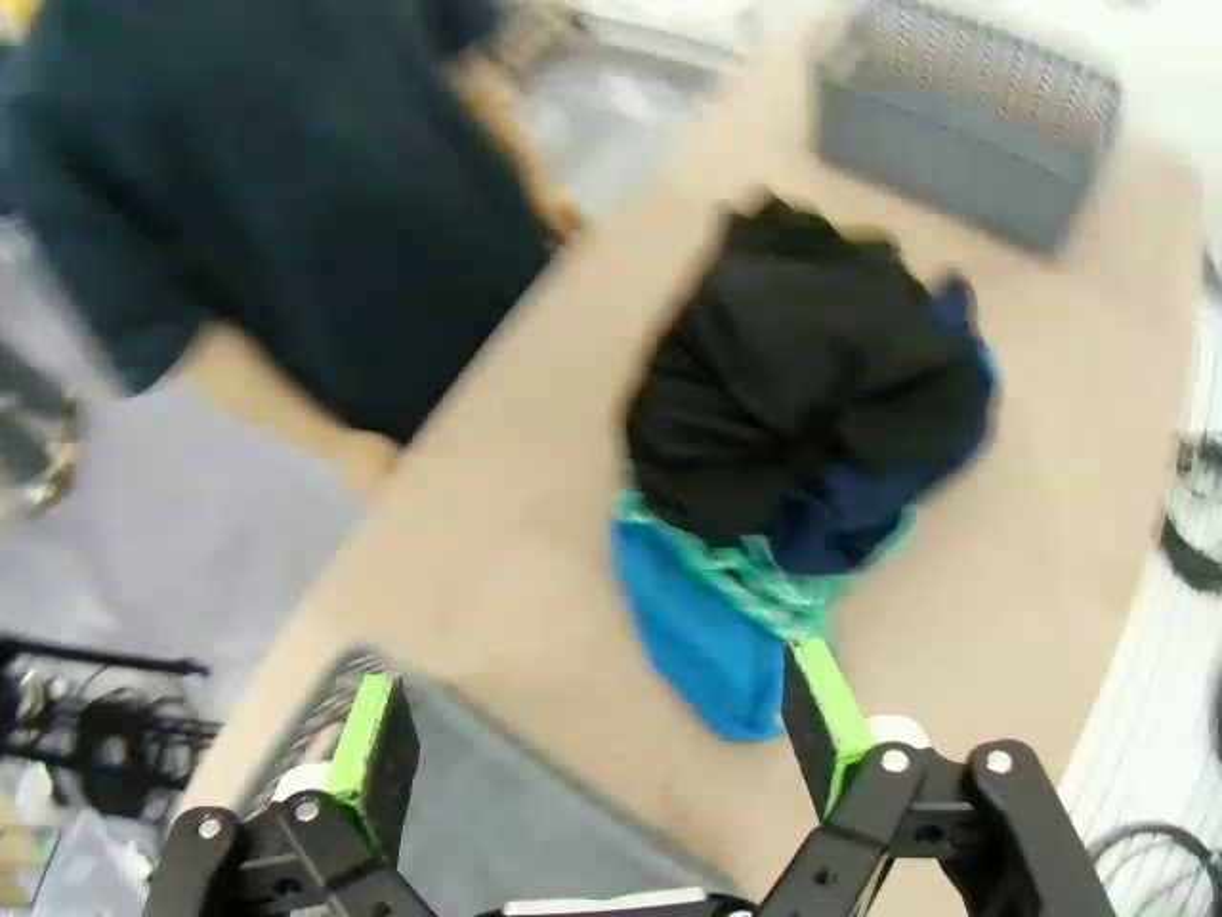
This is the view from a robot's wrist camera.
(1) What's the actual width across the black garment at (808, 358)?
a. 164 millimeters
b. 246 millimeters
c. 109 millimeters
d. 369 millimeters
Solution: a
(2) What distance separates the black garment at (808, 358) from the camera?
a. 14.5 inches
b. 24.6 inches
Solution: a
